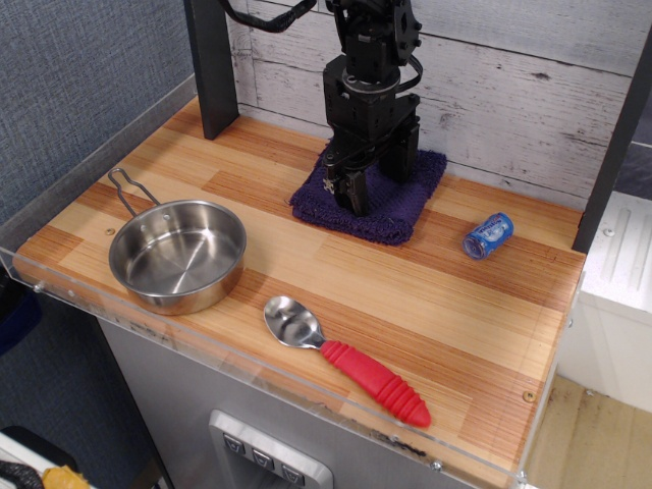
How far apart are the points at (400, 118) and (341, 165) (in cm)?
6.0
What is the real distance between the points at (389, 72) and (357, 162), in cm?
7.3
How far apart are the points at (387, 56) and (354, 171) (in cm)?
8.6
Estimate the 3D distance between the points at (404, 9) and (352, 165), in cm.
11.8
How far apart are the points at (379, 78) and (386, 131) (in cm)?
5.0
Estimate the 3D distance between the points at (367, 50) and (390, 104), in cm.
5.2
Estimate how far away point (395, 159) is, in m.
0.508
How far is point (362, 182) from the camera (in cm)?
45.8
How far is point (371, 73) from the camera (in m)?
0.414
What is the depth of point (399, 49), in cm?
39.7
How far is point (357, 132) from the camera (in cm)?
45.4
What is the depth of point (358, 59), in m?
0.410
